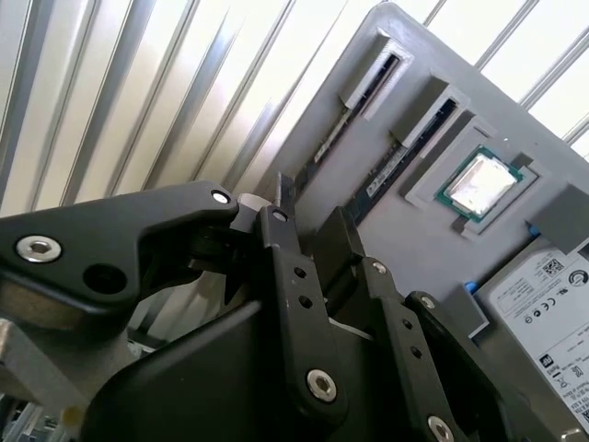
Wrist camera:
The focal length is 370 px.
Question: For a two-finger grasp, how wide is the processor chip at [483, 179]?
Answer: That'd be about 3.6 centimetres.

